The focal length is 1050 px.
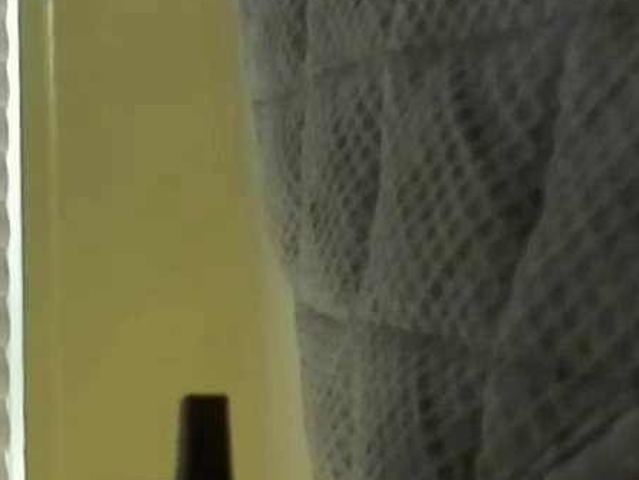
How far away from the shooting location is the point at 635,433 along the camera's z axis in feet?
0.418

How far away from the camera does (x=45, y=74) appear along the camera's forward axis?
1.486 feet

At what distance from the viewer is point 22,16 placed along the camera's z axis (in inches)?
18.10

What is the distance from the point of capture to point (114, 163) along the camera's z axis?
1.466 feet

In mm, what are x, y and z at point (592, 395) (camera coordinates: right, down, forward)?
(33, 19, 134)

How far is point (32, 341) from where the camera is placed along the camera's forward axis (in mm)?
409

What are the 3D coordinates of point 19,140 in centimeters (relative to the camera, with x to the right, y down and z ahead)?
(-12.7, -4.2, 44.1)

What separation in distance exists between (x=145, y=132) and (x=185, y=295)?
0.245 feet

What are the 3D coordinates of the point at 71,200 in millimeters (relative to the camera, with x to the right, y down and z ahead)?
(-104, -17, 435)

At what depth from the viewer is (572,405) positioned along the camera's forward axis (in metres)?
0.136

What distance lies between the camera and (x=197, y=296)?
0.437 metres

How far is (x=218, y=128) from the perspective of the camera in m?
0.469

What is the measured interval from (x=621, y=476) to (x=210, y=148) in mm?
353

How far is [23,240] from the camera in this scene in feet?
1.391
